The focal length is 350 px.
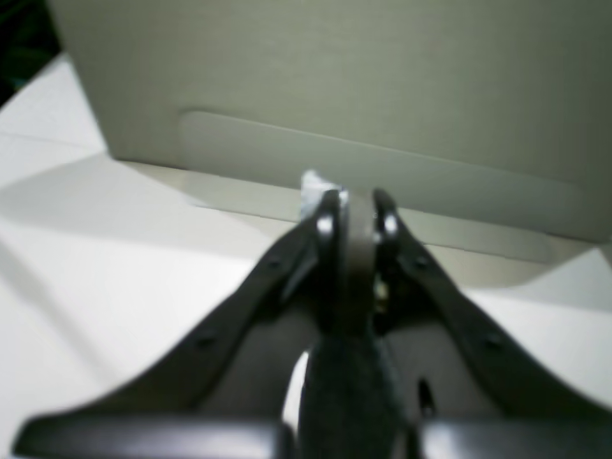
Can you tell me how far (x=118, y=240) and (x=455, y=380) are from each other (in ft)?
1.403

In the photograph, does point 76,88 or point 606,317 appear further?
point 76,88

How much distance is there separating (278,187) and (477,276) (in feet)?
0.959

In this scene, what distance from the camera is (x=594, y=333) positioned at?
38.7 cm

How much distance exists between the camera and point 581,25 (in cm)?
28.0

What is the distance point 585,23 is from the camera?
0.278 metres

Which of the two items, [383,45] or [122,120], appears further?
[122,120]

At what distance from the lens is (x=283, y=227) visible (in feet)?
1.475

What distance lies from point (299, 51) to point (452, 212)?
300 millimetres

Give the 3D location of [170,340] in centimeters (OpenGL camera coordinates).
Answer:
(-12.8, -10.6, -34.8)

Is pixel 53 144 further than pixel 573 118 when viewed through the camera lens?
Yes

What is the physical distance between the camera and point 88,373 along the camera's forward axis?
0.325 m

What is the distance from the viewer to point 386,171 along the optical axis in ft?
1.455

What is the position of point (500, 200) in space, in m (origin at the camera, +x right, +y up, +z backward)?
(0.270, 0.040, -0.452)

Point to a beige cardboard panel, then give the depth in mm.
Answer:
(380, 95), 363 mm

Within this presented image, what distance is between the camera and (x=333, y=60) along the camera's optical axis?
0.343 m

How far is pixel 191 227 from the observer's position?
43.8 cm

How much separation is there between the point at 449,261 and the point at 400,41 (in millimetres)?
270
